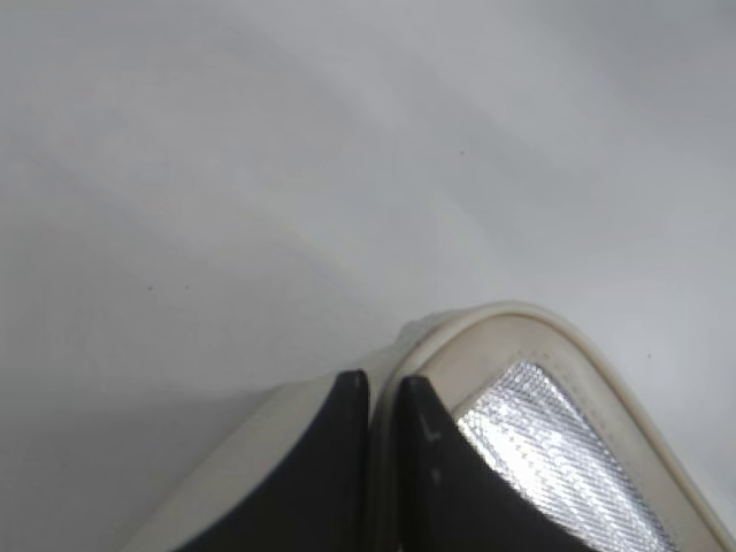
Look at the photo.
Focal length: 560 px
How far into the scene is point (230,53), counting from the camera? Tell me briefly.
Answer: Its depth is about 0.267m.
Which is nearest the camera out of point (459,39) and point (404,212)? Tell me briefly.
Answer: Going with point (404,212).
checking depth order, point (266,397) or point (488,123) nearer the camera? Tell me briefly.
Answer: Point (266,397), I think.
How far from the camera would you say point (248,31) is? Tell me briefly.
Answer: Looks like 0.274m.
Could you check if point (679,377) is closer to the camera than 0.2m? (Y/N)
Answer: N
